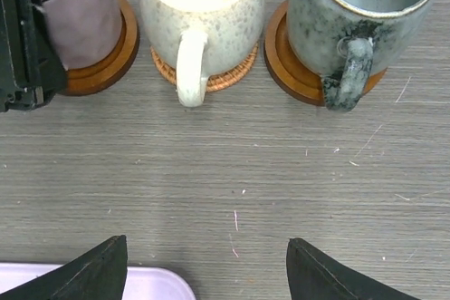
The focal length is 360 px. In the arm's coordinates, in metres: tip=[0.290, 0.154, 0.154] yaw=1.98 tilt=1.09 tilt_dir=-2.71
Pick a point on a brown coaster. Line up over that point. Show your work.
Brown coaster: at (302, 84)
Where the gripper would land: (216, 261)
Error right in the picture: about 0.074 m
Error up in the picture: about 0.147 m
Picture right, in the arm's axes = (cos(yaw), sin(yaw)) = (cos(1.98), sin(1.98)) = (-0.398, 0.917)
Picture up, in the arm's axes = (-sin(yaw), cos(yaw)) = (-0.917, -0.398)
Move = error right * picture right + error up * picture up = 0.074 * (-0.398, 0.917) + 0.147 * (-0.917, -0.398) = (-0.164, 0.009) m
New position = tip + move = (0.290, 0.154) + (-0.164, 0.009) = (0.126, 0.163) m
Length of the move = sqrt((-0.164)^2 + 0.009^2) = 0.164 m
Lined up before the move (within 0.02 m)? 0.164 >= 0.02, so no
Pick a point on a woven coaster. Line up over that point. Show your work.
Woven coaster: at (226, 80)
Where the gripper would land: (216, 261)
Error right in the picture: about 0.009 m
Error up in the picture: about 0.154 m
Picture right, in the arm's axes = (cos(yaw), sin(yaw)) = (cos(1.98), sin(1.98)) = (-0.398, 0.917)
Picture up, in the arm's axes = (-sin(yaw), cos(yaw)) = (-0.917, -0.398)
Move = error right * picture right + error up * picture up = 0.009 * (-0.398, 0.917) + 0.154 * (-0.917, -0.398) = (-0.145, -0.053) m
New position = tip + move = (0.290, 0.154) + (-0.145, -0.053) = (0.145, 0.101) m
Length of the move = sqrt((-0.145)^2 + (-0.053)^2) = 0.154 m
Lined up before the move (within 0.02 m)? 0.154 >= 0.02, so no
